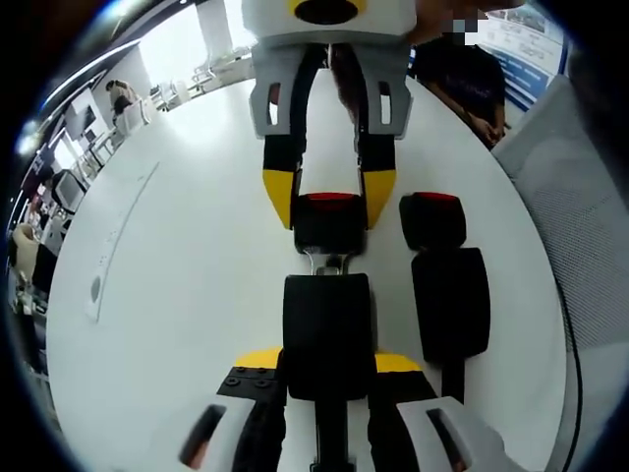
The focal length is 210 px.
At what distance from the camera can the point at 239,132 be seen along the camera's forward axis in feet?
0.86

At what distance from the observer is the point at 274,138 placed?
4.41 inches

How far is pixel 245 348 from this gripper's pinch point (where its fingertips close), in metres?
0.06

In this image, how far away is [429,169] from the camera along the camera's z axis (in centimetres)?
20.0

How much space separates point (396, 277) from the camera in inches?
5.69

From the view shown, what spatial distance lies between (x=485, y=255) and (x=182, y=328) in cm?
26.9

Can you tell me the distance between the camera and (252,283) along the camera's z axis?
0.15 meters

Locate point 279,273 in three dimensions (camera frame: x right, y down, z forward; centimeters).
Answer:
(-3.4, 1.7, 15.1)

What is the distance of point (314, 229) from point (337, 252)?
0.02m

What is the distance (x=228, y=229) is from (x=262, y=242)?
4.0 cm

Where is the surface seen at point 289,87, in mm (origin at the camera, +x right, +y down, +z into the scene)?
(-21, -98, 94)

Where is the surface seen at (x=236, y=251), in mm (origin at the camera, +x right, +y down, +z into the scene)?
(-74, 0, 162)

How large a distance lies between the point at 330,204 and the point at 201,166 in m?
0.21

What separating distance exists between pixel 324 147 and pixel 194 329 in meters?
0.23

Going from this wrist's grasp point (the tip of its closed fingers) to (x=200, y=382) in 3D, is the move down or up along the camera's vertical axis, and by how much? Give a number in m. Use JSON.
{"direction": "down", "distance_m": 0.039}

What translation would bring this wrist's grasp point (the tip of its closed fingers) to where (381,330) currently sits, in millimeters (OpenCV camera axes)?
(34, -6, 12)

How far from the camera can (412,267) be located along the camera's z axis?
13.7cm

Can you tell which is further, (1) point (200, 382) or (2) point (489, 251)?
(2) point (489, 251)

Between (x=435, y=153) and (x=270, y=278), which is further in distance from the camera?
(x=435, y=153)

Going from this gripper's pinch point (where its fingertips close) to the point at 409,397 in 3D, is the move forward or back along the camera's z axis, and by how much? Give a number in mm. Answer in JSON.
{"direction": "back", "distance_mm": 59}

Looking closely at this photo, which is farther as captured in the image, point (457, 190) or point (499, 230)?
point (457, 190)

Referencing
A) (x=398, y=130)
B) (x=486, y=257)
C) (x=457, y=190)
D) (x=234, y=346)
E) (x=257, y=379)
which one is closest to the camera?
(x=257, y=379)

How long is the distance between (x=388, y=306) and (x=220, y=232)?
15.4 centimetres

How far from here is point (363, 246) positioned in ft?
0.52

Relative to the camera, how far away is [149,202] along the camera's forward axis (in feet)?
0.69

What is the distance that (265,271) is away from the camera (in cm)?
15.2

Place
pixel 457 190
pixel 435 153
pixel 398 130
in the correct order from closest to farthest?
1. pixel 398 130
2. pixel 457 190
3. pixel 435 153
